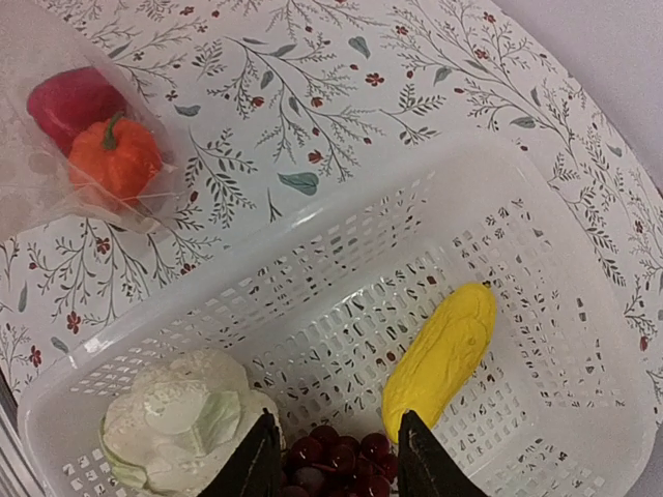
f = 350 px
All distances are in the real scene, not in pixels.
The distance of point <220, 386> from point <585, 128> is about 421mm.
For point <309, 192> versus point <415, 171>, closer to the camera is point <415, 171>.
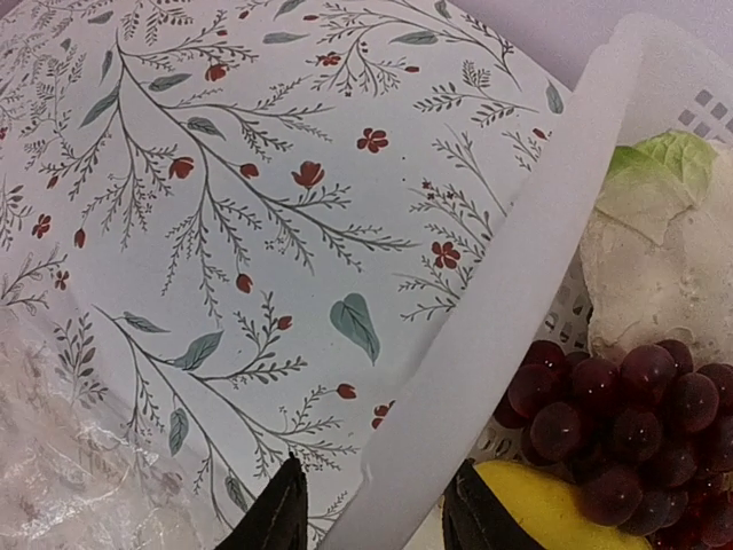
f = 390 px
The distance of point <246, 487> from point <601, 501> is about 149mm.
For point <246, 487> versus point <117, 65>, closer to the camera is point <246, 487>.
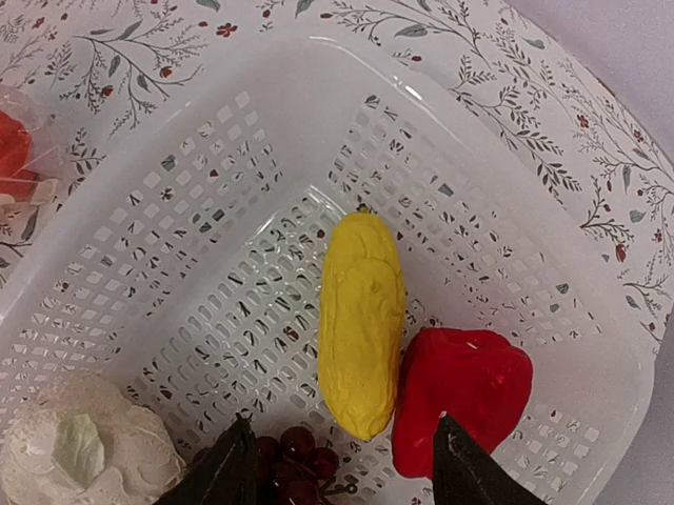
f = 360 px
The distance of point <516, 487> from point <117, 363> is about 224mm.
For point <516, 487> versus point <374, 403>, closer to the camera is point <516, 487>.
